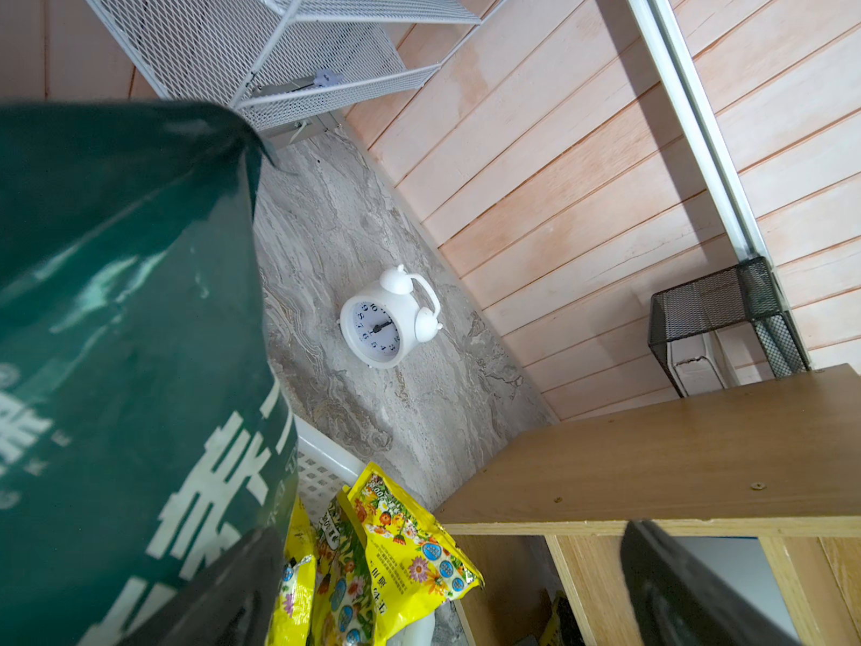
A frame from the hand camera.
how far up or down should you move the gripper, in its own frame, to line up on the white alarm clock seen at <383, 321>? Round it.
down by 8 cm
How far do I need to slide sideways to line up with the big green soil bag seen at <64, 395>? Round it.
left by 6 cm
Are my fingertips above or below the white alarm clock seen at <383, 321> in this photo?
below
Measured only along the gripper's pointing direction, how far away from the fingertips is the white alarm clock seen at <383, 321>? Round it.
29 cm
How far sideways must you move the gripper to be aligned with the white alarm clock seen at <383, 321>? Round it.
left by 8 cm
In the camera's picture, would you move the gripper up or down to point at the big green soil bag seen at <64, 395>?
up
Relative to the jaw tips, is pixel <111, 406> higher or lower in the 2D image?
higher
